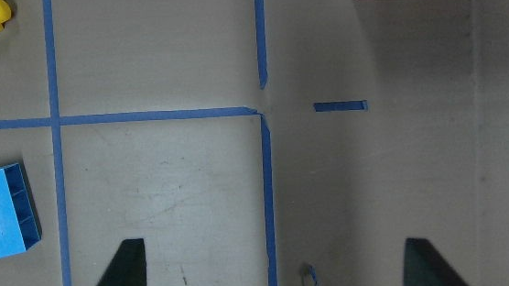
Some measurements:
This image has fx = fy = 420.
L/R of the blue block w.r.t. gripper:
Left
